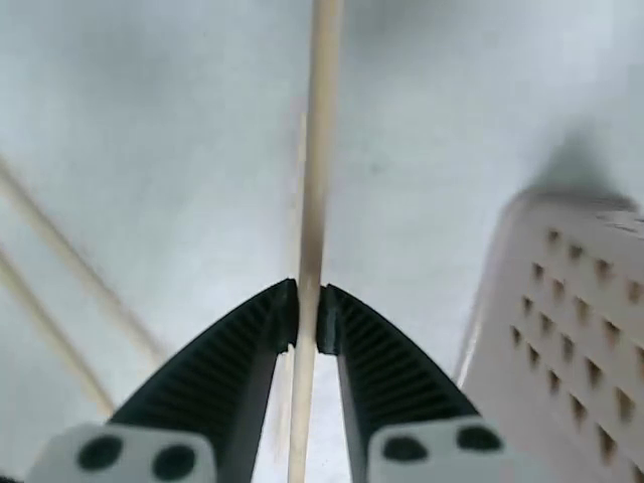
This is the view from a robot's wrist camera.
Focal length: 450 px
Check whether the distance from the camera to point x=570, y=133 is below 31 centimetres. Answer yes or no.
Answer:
Yes
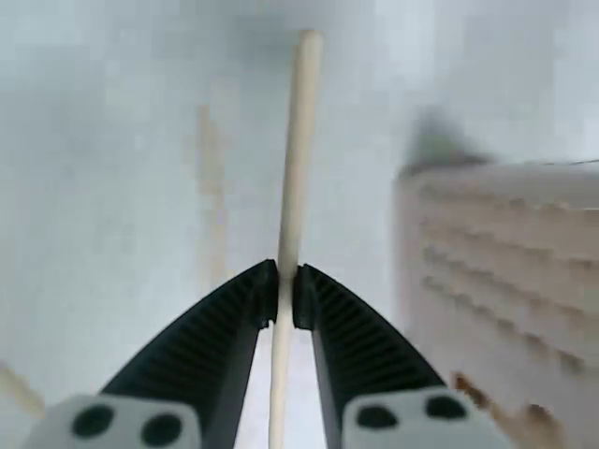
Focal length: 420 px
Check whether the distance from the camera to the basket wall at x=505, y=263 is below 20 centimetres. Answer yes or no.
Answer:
Yes
